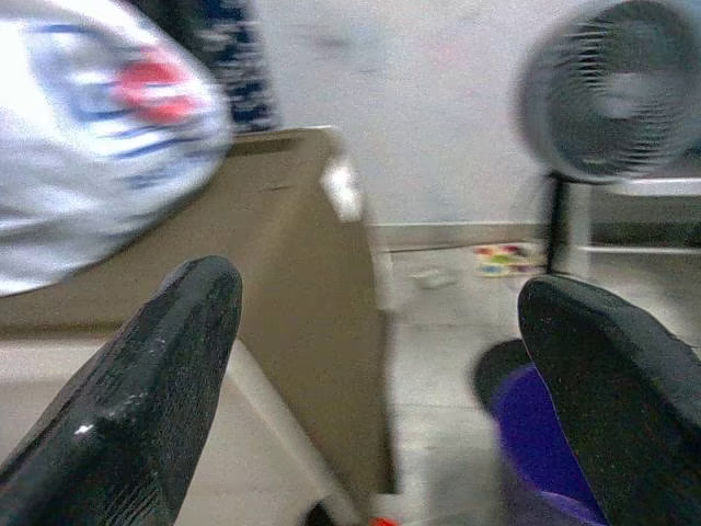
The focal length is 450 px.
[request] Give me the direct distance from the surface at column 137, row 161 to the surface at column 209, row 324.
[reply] approximately 28.3 cm
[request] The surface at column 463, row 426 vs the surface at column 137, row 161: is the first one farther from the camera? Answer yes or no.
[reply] yes
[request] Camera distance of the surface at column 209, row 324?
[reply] approximately 8.0 cm
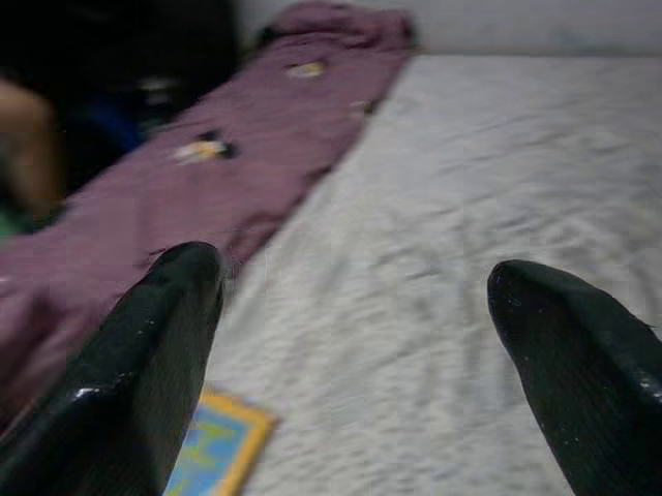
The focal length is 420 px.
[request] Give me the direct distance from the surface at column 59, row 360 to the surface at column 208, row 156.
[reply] approximately 50.3 cm
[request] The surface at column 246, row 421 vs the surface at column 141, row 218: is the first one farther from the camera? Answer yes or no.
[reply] no
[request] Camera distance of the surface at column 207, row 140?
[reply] approximately 86.0 cm
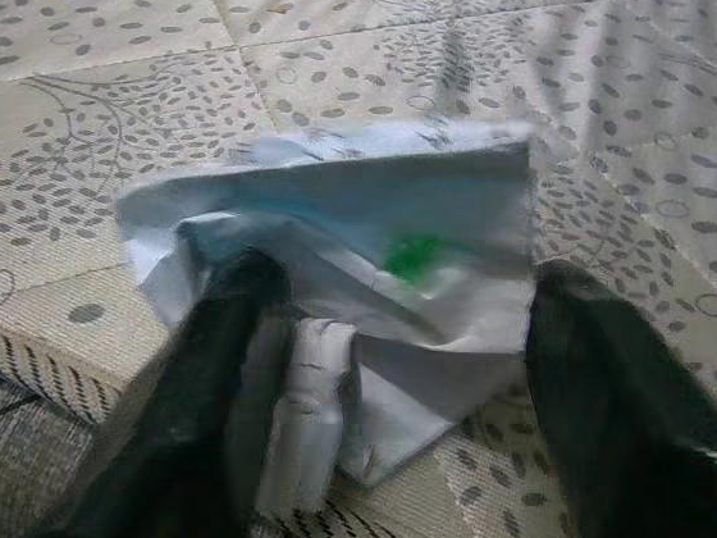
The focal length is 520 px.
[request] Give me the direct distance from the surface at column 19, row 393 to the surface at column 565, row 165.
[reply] approximately 17.2 cm
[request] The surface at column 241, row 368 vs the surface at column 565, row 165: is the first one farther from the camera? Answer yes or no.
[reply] no
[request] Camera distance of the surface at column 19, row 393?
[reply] approximately 12.1 cm
